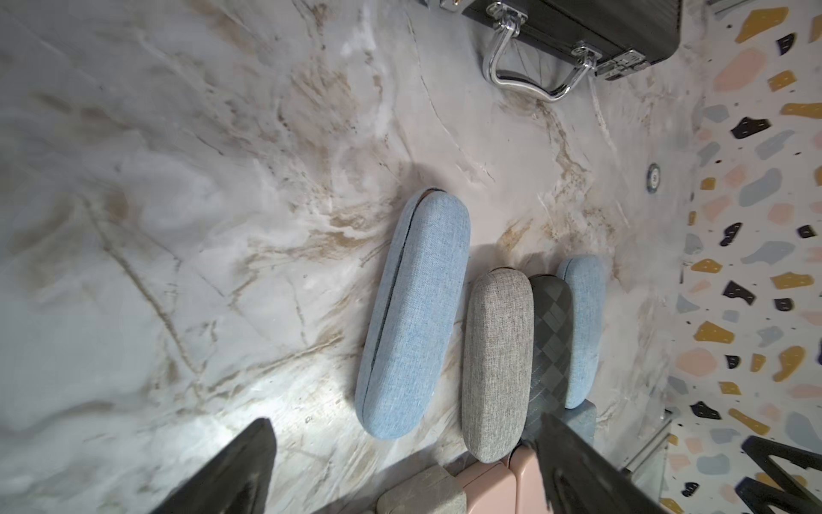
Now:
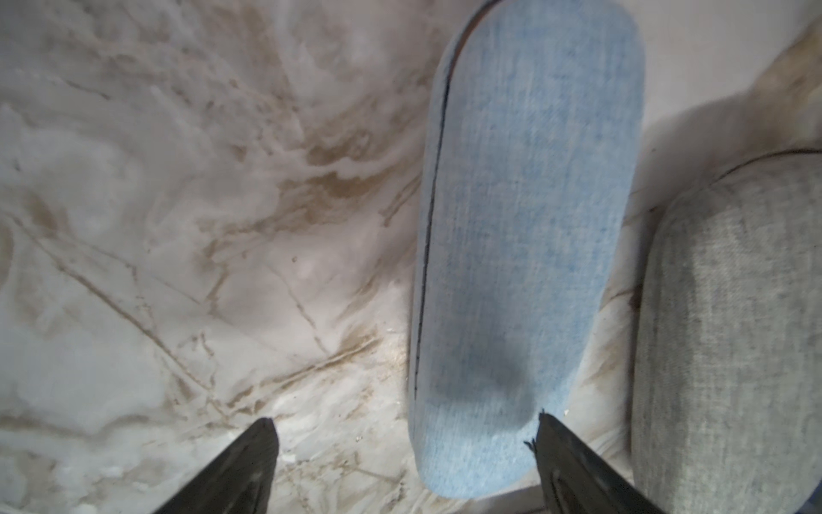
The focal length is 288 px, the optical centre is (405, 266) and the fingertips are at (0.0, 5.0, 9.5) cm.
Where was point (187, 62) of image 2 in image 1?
[281, 155]
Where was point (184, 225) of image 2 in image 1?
[238, 239]
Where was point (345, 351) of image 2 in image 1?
[318, 344]
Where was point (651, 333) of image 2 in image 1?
[471, 336]
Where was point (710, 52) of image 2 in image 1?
[485, 226]
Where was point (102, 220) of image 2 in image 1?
[172, 221]
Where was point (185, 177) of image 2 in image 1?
[252, 211]
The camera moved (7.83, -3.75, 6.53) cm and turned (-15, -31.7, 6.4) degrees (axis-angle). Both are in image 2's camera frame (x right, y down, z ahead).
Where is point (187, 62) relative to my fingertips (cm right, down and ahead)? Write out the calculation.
Same point in image 1: (281, 155)
Lens distortion: small
Without the rotation = (281, 155) rotated by (15, 31.7, -6.4) degrees = (427, 78)
Parallax in x = 427 - 187 = 240 px
Pixels from centre = 427 - 405 = 22 px
Depth = (focal length × move right - pixels from centre × move ahead) / parallax = (288 × 7.83 - 22 × 6.53) / 240 = (2255.04 - 143.66) / 240 = 2111.38 / 240 = 8.8 cm
Right of the camera ≈ -6.7 cm
Down from the camera ≈ -5.9 cm
Offset = (right, down, depth) - fingertips = (-6.7, -5.9, 8.8) - (0.0, 5.0, 9.5) = (-6.7, -10.9, -0.7) cm
Is that point where the fingertips would close? no
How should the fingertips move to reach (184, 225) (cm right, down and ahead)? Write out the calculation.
Same point in image 1: (238, 239)
Lens distortion: small
Without the rotation = (238, 239) rotated by (15, 31.7, -6.4) degrees = (404, 176)
Parallax in x = 404 - 184 = 220 px
Pixels from centre = 404 - 405 = -1 px
Depth = (focal length × move right - pixels from centre × move ahead) / parallax = (288 × 7.83 - (-1) × 6.53) / 220 = (2255.04 - (-6.53)) / 220 = 2261.57 / 220 = 10.3 cm
Right of the camera = (x - centre x) × depth / focal length = (184 - 405) × 10.3 / 288 = -7.9 cm
Down from the camera = (y - centre y) × depth / focal length = (225 - 266) × 10.3 / 288 = -1.5 cm
Offset = (right, down, depth) - fingertips = (-7.9, -1.5, 10.3) - (0.0, 5.0, 9.5) = (-7.9, -6.5, 0.8) cm
Is that point where the fingertips would close? no
